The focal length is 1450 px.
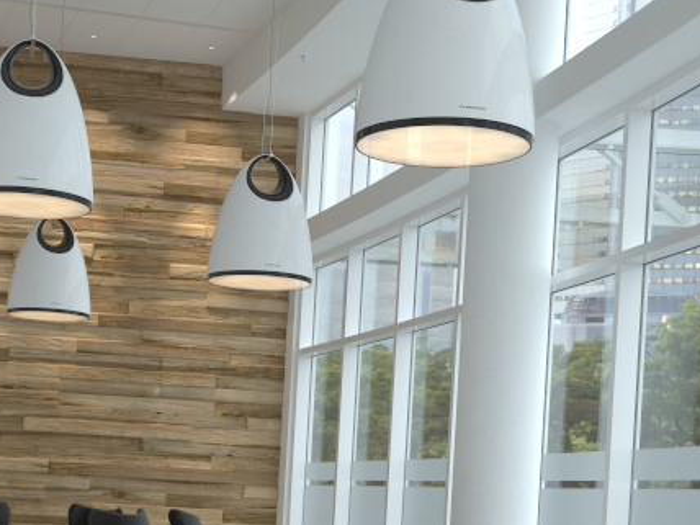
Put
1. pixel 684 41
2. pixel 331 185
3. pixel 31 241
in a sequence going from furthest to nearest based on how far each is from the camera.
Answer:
pixel 331 185, pixel 31 241, pixel 684 41

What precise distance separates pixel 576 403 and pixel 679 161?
213cm

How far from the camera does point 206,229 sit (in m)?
18.4

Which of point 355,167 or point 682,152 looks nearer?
point 682,152

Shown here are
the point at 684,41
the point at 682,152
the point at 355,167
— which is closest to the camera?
the point at 684,41

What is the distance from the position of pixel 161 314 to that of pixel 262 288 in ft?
19.4

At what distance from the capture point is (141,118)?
18.4 meters

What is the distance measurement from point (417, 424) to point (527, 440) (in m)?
3.75

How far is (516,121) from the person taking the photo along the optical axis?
7197 mm

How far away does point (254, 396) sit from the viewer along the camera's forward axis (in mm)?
18261

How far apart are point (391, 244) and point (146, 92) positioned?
167 inches

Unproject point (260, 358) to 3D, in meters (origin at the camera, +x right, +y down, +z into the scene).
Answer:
(-1.11, 1.20, 18.37)

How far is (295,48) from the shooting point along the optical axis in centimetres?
1618

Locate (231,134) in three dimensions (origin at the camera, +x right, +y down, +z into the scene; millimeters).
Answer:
(-1502, -1586, 18685)

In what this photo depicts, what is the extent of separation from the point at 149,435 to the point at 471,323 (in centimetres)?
743

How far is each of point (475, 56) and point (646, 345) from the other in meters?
4.07

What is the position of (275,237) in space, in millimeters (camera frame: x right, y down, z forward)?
(-596, -193, 11780)

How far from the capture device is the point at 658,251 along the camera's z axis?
10.3 meters

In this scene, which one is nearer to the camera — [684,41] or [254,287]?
[684,41]

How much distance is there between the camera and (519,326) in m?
11.3

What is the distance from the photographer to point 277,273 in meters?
11.7

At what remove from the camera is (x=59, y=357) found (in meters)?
17.7
